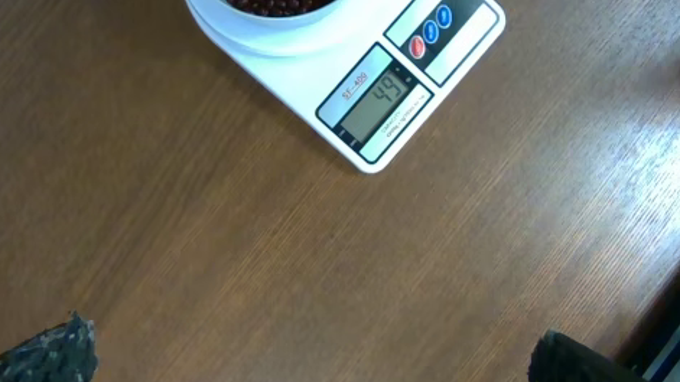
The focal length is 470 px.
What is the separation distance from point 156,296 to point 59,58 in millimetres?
194

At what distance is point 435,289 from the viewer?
345mm

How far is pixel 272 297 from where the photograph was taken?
34.0cm

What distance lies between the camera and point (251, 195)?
1.124ft

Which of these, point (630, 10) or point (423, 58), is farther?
point (630, 10)

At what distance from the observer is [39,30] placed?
34.3 centimetres

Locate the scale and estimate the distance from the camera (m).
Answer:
(341, 72), 0.325 m

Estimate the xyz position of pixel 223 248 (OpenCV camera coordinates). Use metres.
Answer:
(-0.086, 0.042, 0.341)

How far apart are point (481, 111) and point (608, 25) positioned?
0.383 ft

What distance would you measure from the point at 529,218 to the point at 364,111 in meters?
0.14

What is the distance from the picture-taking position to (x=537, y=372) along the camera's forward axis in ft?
0.32

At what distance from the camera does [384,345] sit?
0.34 meters

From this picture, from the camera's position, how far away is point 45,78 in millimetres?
342

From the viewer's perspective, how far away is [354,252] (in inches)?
13.53

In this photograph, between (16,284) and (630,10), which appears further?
(630,10)

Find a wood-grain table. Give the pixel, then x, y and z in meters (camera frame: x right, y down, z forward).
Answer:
(146, 216), at (-0.143, 0.019, 0.340)

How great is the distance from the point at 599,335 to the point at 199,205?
308mm

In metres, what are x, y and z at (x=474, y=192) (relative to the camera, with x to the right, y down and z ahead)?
(0.098, 0.001, 0.348)
